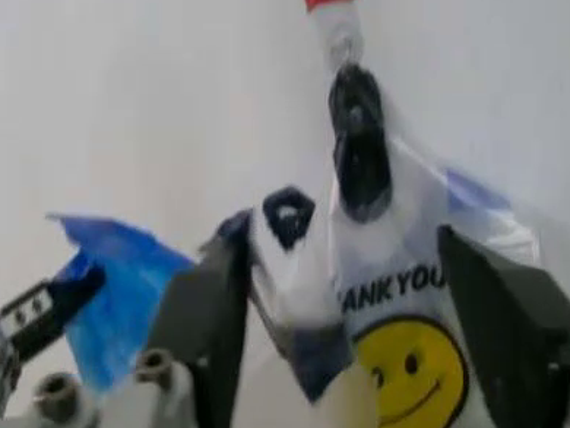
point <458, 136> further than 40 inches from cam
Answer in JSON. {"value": false}
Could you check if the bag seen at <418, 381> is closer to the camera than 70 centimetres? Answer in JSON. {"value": true}
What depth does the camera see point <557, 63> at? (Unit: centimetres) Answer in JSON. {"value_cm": 39.7}
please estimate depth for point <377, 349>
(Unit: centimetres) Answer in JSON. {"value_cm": 44.8}
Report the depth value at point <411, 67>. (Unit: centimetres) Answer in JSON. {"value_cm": 45.1}
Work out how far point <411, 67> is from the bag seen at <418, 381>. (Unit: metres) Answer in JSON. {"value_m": 0.226}
